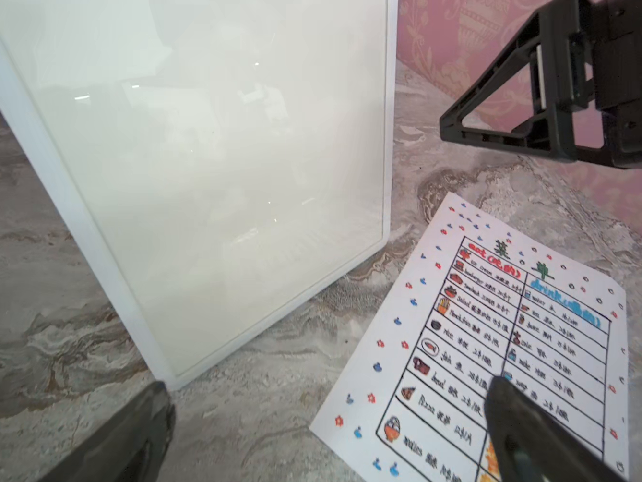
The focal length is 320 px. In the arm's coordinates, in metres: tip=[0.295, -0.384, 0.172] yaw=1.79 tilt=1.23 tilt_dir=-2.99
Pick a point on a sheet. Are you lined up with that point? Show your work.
Sheet: pixel (493, 308)
Going straight down, the gripper lands at: (285, 470)
Error right in the picture ≈ 0.192 m
Error up in the picture ≈ 0.120 m
Picture right, in the arm's axes = (cos(yaw), sin(yaw)) = (cos(1.79), sin(1.79)) = (-0.217, 0.976)
Picture up, in the arm's axes = (-sin(yaw), cos(yaw)) = (-0.976, -0.217)
Move = error right * picture right + error up * picture up = 0.192 * (-0.217, 0.976) + 0.120 * (-0.976, -0.217) = (-0.159, 0.161) m
Goal = tip + move = (0.295, -0.384) + (-0.159, 0.161) = (0.136, -0.223) m
Length of the move = sqrt((-0.159)^2 + 0.161^2) = 0.226 m
Lined up (within 0.02 m)? 0.226 >= 0.02, so no
